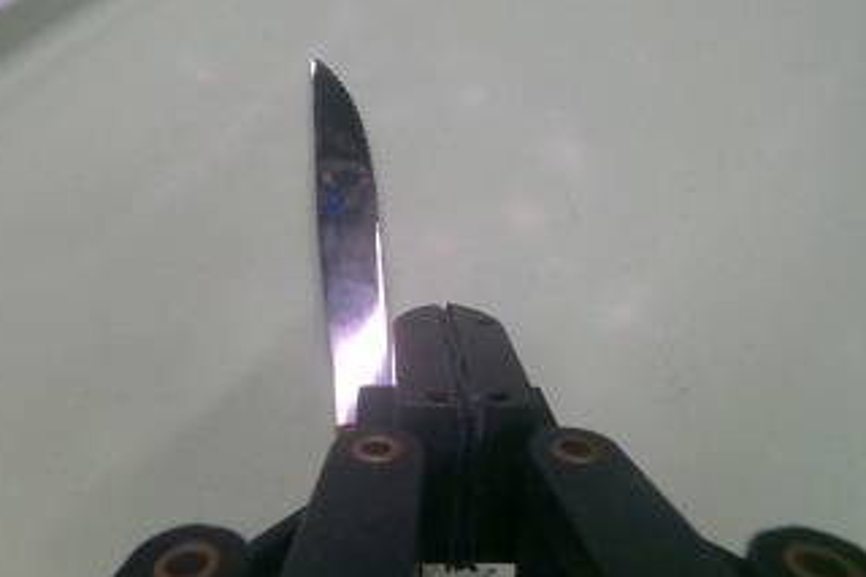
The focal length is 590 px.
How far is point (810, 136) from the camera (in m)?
0.174
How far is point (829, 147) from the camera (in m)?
0.173
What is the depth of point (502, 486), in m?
0.076
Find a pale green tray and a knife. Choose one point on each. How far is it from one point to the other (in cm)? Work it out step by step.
Pale green tray: pixel (686, 201), depth ≈ 16.2 cm
Knife: pixel (350, 228), depth ≈ 14.9 cm
Difference in the image plane ≈ 9.3 cm
Depth difference = 16.2 − 14.9 = 1.3 cm
Total distance = √(difference in the image plane² + depth difference²) = √(9.3² + 1.3²) = 9.4 cm
